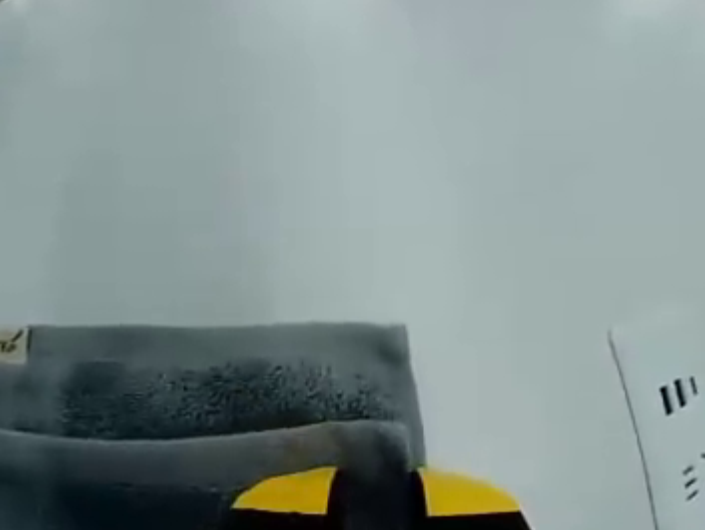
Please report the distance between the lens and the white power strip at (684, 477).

12.2 centimetres.

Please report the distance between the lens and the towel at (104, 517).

10.8 centimetres.

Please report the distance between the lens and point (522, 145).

18.6 centimetres.

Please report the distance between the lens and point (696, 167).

19.2 centimetres.

